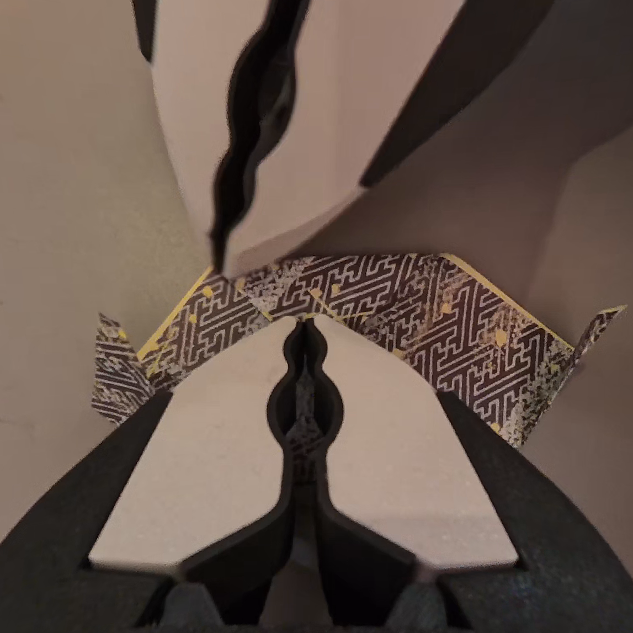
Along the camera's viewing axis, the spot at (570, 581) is 0.058 m out.
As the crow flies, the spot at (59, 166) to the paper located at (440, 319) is 0.139 m.
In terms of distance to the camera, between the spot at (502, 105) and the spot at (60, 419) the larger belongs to the spot at (502, 105).
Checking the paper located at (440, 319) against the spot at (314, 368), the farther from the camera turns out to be the paper located at (440, 319).
